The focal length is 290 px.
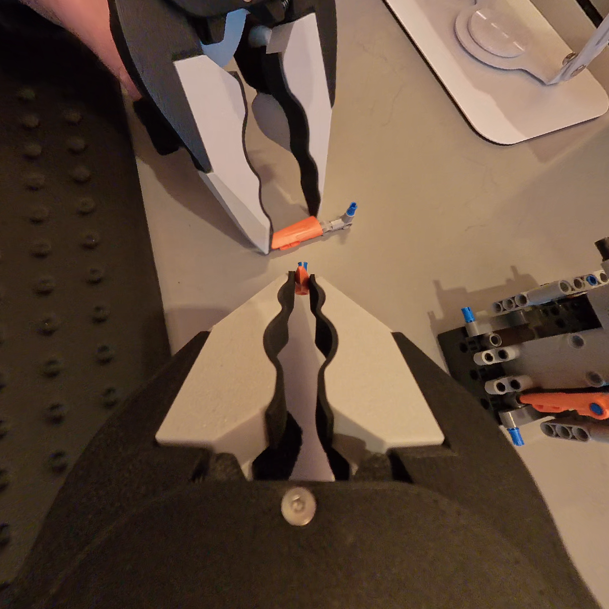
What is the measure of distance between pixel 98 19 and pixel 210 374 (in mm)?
148

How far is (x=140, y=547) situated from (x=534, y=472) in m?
0.224

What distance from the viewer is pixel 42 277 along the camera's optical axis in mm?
152

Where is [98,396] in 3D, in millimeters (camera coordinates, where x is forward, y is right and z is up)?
(141, -100, -44)

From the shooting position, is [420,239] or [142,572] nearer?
[142,572]

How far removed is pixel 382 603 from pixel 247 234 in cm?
16.4

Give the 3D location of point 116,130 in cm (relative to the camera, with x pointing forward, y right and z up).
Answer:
(19.3, -12.5, 11.6)

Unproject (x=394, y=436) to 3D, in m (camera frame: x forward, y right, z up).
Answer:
(0.065, 0.020, -0.029)

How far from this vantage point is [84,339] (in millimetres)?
147

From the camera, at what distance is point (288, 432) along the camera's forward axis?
0.549 ft

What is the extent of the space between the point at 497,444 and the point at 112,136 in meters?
0.250

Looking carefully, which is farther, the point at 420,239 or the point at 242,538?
the point at 420,239

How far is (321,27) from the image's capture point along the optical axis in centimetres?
13.8

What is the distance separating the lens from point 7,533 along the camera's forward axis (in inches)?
4.79

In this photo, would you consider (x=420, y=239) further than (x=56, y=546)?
Yes

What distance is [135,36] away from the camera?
99 mm

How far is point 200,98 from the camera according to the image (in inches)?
4.70

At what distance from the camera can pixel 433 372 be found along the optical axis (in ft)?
0.265

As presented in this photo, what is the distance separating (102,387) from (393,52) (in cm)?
35.3

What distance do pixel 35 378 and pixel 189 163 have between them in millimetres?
159

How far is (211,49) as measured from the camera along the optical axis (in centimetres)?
13.1
